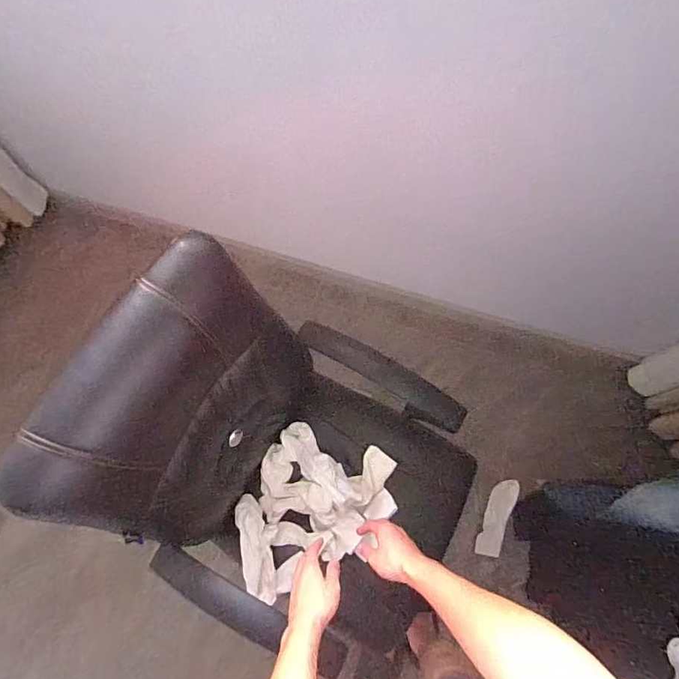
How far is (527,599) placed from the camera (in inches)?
52.89

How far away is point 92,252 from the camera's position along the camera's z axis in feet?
6.921

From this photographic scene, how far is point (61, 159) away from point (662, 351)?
2.242 metres

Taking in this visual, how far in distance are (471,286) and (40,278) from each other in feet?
6.102

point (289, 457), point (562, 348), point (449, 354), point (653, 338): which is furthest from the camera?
point (449, 354)

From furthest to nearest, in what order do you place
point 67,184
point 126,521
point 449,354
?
point 67,184 → point 449,354 → point 126,521

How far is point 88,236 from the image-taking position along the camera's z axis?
2.070 m

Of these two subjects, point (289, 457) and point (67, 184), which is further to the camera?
point (67, 184)

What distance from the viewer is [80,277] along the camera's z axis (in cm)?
211.4

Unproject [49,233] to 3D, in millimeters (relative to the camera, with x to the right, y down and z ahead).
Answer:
(-1274, -464, 1954)

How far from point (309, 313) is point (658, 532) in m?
1.336

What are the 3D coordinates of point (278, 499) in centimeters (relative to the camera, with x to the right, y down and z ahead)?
(-14.3, 37.7, 102.5)

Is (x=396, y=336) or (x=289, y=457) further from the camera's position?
(x=396, y=336)

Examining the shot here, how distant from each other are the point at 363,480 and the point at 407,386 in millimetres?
248

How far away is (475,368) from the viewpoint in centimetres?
163.2

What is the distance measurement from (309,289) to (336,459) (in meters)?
0.921

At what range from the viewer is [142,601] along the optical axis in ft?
5.033

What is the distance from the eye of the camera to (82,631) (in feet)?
4.905

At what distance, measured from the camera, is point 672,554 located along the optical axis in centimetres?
99.5

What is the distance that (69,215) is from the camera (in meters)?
1.977

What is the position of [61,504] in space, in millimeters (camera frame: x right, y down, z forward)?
(-440, 262, 690)

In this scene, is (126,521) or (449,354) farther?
(449,354)

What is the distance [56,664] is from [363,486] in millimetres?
1331
